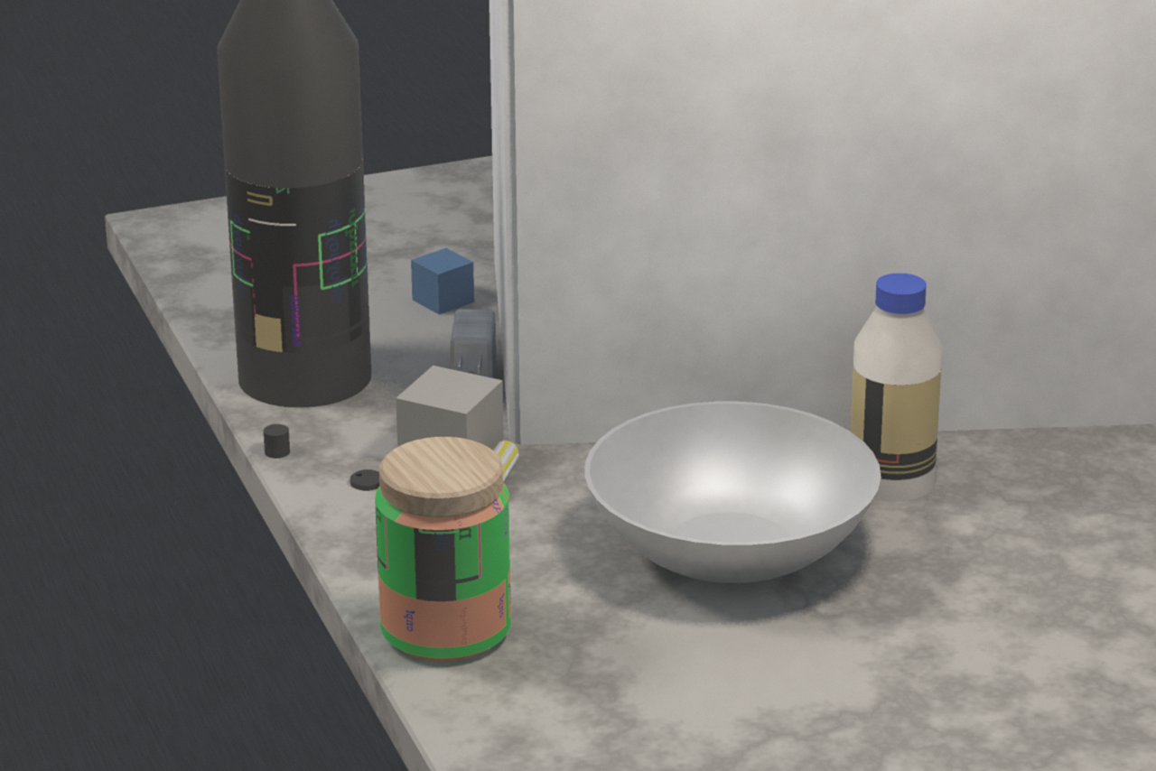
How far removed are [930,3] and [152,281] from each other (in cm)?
62.9

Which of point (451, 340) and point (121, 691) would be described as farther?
point (121, 691)

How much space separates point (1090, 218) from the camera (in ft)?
6.078

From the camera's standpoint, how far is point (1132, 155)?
1.835 m

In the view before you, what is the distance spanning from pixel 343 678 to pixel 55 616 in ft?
1.014

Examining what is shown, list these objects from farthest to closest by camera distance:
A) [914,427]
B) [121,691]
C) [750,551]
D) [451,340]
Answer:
[121,691], [451,340], [914,427], [750,551]

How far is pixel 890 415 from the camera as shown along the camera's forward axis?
180.8cm

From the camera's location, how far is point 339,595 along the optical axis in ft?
5.711

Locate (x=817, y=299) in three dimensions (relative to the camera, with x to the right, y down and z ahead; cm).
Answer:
(14.9, -5.4, 186.7)

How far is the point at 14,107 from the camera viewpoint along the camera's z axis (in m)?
4.083

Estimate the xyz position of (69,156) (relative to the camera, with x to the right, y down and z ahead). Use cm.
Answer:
(-66.5, -29.9, 393.2)

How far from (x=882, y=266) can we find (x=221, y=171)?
213.9 cm

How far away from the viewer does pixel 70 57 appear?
4.250 metres

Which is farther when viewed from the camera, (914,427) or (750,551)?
(914,427)

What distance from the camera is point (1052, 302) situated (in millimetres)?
1878

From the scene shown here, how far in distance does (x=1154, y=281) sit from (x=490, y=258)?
1.651ft

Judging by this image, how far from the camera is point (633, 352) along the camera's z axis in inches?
73.87
